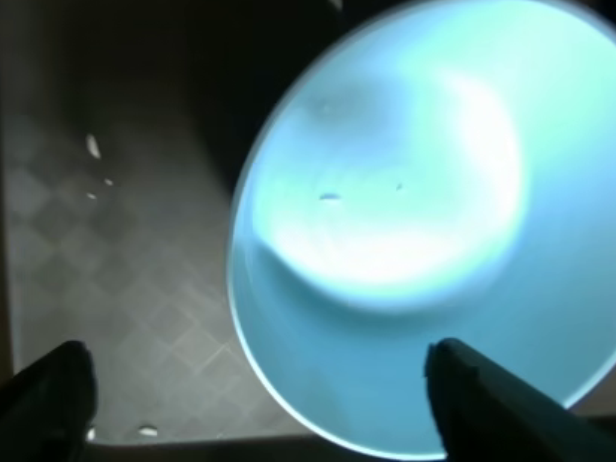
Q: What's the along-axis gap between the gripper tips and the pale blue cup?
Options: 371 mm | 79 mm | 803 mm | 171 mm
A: 79 mm
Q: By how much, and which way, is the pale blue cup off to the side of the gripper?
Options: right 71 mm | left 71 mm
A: right 71 mm
